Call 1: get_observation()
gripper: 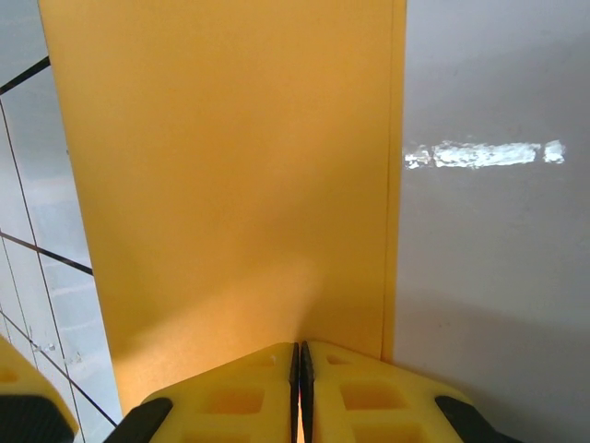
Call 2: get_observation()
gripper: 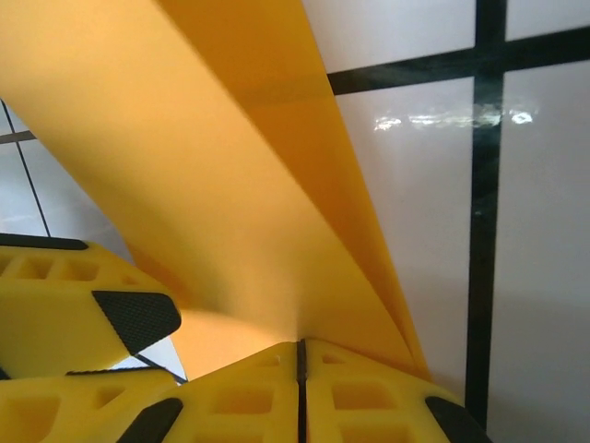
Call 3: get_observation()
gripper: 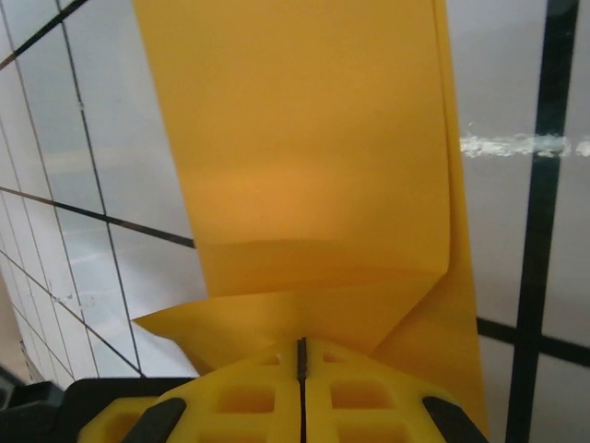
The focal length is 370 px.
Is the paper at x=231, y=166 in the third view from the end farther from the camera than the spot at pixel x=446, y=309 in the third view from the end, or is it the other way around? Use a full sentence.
Comparing the paper at x=231, y=166 in the third view from the end with the spot at pixel x=446, y=309 in the third view from the end, the object at greater depth is the paper at x=231, y=166 in the third view from the end.
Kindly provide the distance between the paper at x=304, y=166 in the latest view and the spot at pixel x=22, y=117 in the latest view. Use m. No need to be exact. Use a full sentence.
The direct distance between the paper at x=304, y=166 in the latest view and the spot at pixel x=22, y=117 in the latest view works out to 0.27 meters.
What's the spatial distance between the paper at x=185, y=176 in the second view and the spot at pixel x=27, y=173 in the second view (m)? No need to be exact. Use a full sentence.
The spot at pixel x=27, y=173 in the second view lies at a distance from the paper at x=185, y=176 in the second view of about 0.14 meters.
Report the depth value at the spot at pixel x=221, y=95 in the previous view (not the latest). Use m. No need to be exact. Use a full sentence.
The z-distance from the camera to the spot at pixel x=221, y=95 in the previous view (not the latest) is 0.07 meters.
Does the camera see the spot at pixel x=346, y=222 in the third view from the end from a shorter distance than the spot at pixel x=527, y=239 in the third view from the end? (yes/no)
no
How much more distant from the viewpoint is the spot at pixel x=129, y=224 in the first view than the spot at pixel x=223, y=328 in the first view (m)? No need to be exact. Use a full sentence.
The range offset of the spot at pixel x=129, y=224 in the first view beyond the spot at pixel x=223, y=328 in the first view is 0.03 meters.
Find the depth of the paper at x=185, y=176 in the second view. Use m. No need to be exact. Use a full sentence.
The camera is separated from the paper at x=185, y=176 in the second view by 0.09 meters.
